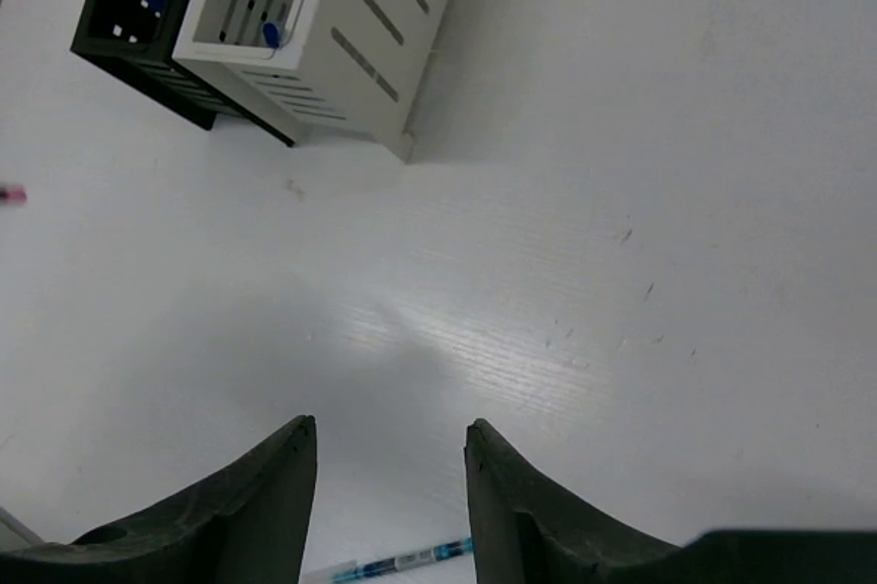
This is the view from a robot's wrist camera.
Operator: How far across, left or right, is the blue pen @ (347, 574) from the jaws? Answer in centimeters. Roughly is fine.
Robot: 4 centimeters to the left.
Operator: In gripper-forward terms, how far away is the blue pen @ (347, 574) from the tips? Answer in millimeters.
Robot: 65 millimeters.
